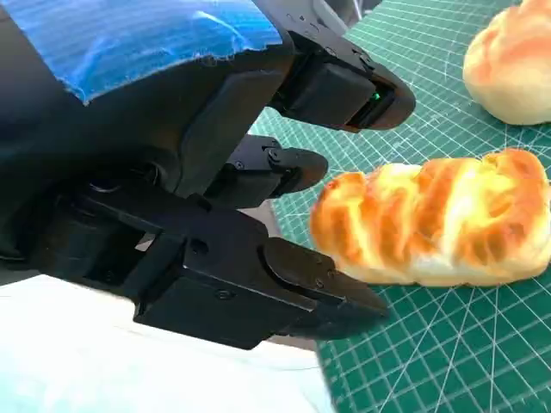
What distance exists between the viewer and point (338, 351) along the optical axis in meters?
0.178

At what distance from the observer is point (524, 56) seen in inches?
6.64

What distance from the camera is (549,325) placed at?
0.129 m

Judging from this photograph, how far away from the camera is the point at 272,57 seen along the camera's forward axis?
0.068 m

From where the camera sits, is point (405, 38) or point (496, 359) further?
point (405, 38)

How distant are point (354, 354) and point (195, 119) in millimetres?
151

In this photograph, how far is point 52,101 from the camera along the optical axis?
5.0 cm

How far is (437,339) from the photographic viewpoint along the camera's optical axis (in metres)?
0.151

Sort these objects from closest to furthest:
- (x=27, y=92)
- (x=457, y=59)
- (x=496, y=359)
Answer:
(x=27, y=92)
(x=496, y=359)
(x=457, y=59)

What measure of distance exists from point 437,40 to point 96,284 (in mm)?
335

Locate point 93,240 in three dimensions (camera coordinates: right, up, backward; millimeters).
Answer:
(-33, -6, -60)

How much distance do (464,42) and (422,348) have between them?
24.5cm

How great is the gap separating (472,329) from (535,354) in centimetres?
2.3

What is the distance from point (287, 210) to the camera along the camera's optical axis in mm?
282

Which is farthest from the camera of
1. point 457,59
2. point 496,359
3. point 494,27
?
point 457,59

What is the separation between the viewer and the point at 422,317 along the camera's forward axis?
0.528 ft

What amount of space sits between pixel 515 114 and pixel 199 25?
7.53 inches

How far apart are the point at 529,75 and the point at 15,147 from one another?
0.698 ft

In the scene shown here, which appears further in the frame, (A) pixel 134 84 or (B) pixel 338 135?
(B) pixel 338 135

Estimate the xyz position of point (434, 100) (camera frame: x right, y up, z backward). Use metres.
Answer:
(0.119, 0.081, -0.250)

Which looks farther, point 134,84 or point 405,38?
point 405,38

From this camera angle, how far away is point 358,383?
162 millimetres

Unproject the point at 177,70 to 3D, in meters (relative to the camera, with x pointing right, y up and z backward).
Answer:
(-0.017, 0.024, -0.057)
